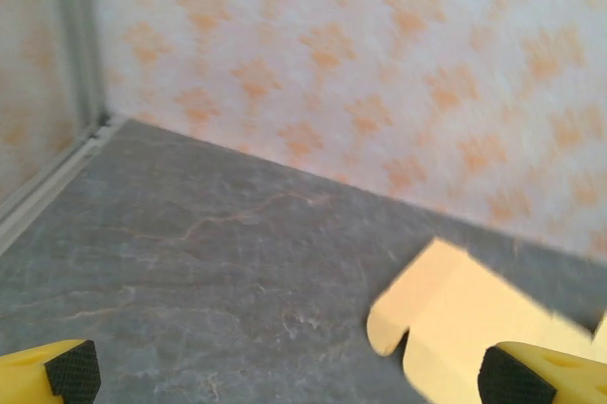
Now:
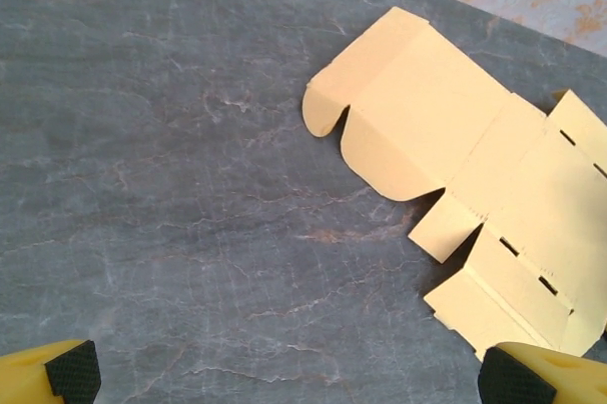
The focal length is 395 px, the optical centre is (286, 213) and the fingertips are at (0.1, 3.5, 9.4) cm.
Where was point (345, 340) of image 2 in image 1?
out of view
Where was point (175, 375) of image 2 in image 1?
out of view
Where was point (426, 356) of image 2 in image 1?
out of view
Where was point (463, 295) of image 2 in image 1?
out of view
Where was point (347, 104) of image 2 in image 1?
[406, 326]
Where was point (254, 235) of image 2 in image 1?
out of view
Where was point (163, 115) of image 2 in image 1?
[250, 331]
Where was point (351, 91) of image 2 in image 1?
[409, 315]
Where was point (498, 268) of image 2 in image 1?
out of view
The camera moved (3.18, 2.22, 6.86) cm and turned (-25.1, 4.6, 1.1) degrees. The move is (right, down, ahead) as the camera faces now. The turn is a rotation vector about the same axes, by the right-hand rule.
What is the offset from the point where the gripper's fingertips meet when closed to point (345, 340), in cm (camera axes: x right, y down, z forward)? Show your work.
In image 1: out of view, so can't triangulate
Estimated depth ≈ 28.2 cm
Right of the camera = (x - centre x) · depth / focal length = (345 - 286) · 28.2 / 395 = 4.2 cm
Down from the camera = (y - centre y) · depth / focal length = (340 - 213) · 28.2 / 395 = 9.1 cm
Offset = (right, down, depth) - fingertips = (4.2, 9.1, 28.2) - (0.1, 3.5, 9.4) = (4.1, 5.6, 18.8) cm
Would closing now pinch that exact spot? no
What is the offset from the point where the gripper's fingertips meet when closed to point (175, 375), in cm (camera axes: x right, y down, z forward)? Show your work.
In image 1: out of view, so can't triangulate
Estimated depth ≈ 24.6 cm
Right of the camera = (x - centre x) · depth / focal length = (175 - 286) · 24.6 / 395 = -6.9 cm
Down from the camera = (y - centre y) · depth / focal length = (375 - 213) · 24.6 / 395 = 10.1 cm
Offset = (right, down, depth) - fingertips = (-6.9, 10.1, 24.6) - (0.1, 3.5, 9.4) = (-7.0, 6.6, 15.2) cm
Would closing now pinch that exact spot? no
